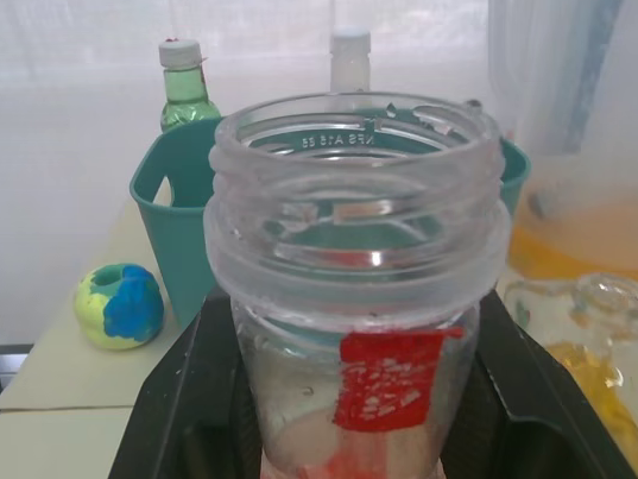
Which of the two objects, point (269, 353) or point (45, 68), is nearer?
point (269, 353)

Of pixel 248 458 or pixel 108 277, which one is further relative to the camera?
pixel 108 277

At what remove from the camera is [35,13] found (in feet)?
1.999

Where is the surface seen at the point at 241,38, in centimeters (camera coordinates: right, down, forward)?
(-10.5, -27.4, 63.1)

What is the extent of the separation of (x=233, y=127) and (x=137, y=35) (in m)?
0.658

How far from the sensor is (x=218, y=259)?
65mm

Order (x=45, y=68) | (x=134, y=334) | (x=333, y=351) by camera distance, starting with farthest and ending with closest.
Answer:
(x=45, y=68)
(x=134, y=334)
(x=333, y=351)

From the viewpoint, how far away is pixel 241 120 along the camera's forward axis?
0.241ft

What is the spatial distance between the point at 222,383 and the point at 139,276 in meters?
0.332

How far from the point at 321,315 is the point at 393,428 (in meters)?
0.018

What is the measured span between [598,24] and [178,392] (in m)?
0.376

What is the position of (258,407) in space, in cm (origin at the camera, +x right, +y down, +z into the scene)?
(-0.9, 2.4, 6.7)

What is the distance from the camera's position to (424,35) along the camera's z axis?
2.056 ft

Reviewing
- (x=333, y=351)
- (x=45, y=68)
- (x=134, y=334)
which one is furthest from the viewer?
(x=45, y=68)

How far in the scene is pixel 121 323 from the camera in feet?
1.179

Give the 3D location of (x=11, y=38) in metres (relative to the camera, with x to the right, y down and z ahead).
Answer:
(-0.429, -0.280, 0.627)

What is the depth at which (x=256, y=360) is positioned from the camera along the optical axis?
6.4 cm

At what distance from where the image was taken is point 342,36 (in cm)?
45.5

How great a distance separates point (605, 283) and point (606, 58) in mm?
205

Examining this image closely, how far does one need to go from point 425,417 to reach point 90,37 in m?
0.720

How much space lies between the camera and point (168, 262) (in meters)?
0.292

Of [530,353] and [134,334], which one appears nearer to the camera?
[530,353]

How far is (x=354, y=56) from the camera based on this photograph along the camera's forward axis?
0.462 m
